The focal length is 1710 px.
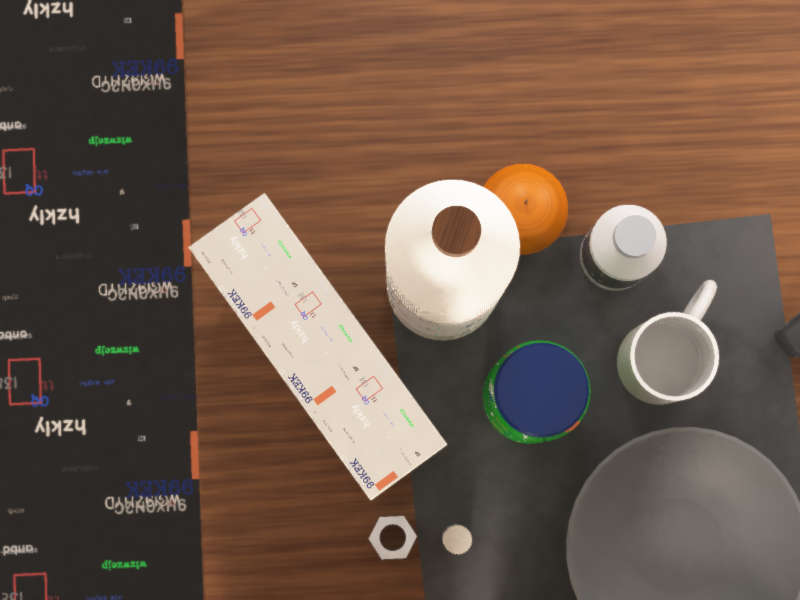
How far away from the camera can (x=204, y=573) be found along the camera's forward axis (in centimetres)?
132.8

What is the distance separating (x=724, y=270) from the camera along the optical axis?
4.435 ft

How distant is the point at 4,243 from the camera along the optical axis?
2303 mm

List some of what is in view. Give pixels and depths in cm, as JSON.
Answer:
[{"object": "nut", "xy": [401, 550], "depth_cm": 131.3}, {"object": "bottle", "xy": [449, 258], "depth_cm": 106.0}]

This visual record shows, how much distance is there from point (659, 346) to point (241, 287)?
40.7cm

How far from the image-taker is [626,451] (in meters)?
1.294

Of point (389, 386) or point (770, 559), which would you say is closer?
point (389, 386)

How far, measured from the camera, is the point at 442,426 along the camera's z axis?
133.9 centimetres

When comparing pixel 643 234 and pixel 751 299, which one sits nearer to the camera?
pixel 643 234

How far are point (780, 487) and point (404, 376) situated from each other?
0.299 metres

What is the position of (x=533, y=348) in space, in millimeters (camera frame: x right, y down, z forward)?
(96, 35, 1227)

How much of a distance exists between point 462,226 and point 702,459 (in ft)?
1.236

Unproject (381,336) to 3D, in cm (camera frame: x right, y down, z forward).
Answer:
(-1.5, 2.9, 134.6)

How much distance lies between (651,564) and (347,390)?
375 mm

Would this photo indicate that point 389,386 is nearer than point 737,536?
Yes

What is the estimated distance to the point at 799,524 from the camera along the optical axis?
1.283m

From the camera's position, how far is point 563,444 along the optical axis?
52.68 inches

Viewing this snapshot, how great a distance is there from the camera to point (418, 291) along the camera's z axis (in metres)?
1.104
